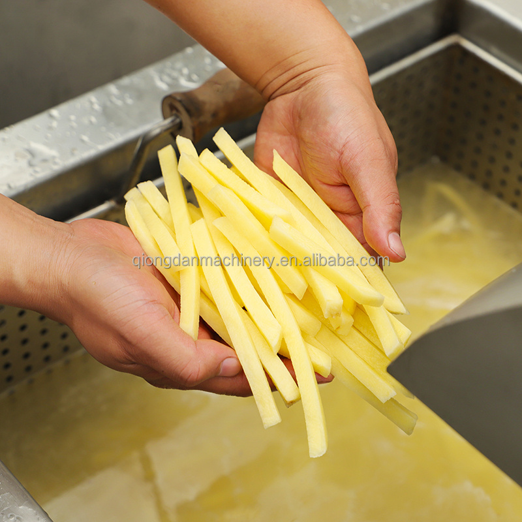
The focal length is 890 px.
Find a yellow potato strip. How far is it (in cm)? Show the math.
Position in the image: (290, 340)
Edge pixels: (226, 217), (325, 450)
Size in pixels = sqrt((325 - 226)**2 + (450 - 217)**2) = 253 px
True size ~ 13.0 cm
Depth = focal length * true size / size in pixels = 890 * 13.0 / 253 = 45.7 cm
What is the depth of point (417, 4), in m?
0.634
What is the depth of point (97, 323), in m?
0.472
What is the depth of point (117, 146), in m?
0.564
